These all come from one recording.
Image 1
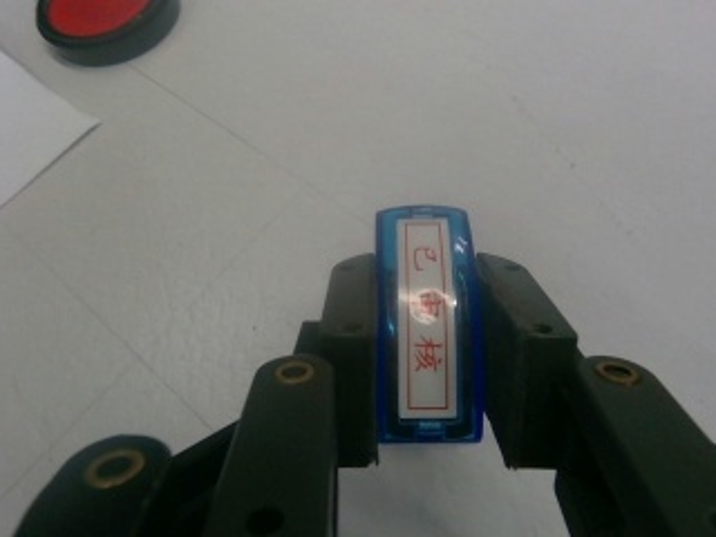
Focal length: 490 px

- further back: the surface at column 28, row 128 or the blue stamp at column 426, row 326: the surface at column 28, row 128
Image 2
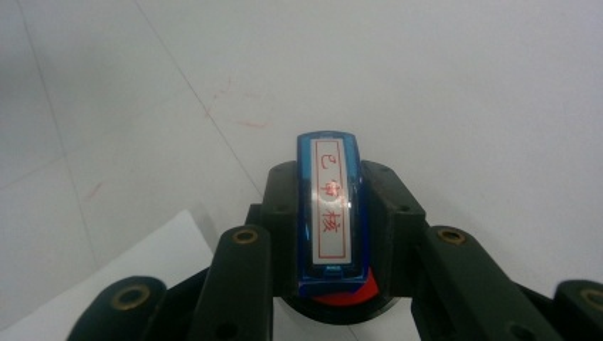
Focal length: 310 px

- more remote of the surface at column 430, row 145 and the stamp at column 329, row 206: the surface at column 430, row 145
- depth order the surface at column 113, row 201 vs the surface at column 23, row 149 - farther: the surface at column 23, row 149
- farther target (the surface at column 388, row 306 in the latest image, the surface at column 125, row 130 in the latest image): the surface at column 125, row 130 in the latest image
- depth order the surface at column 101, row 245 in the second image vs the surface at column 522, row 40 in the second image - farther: the surface at column 522, row 40 in the second image
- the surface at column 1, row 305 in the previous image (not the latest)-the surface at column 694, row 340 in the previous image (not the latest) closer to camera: the surface at column 694, row 340 in the previous image (not the latest)
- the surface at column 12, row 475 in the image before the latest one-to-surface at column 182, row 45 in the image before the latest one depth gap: 8 cm
